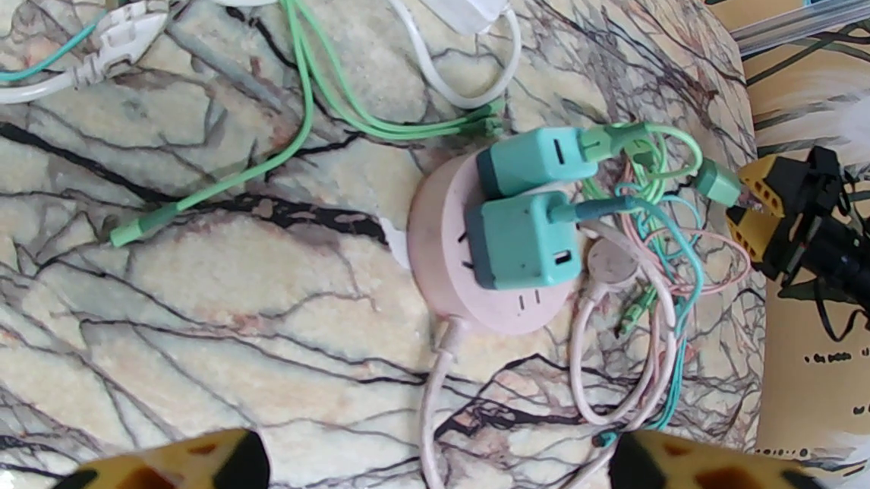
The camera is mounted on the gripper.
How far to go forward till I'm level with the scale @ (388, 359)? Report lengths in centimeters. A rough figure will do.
I can't spot any scale.
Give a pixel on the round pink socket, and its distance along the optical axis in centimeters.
(440, 279), 24 cm
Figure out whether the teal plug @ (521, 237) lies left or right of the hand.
Right, judging by the image.
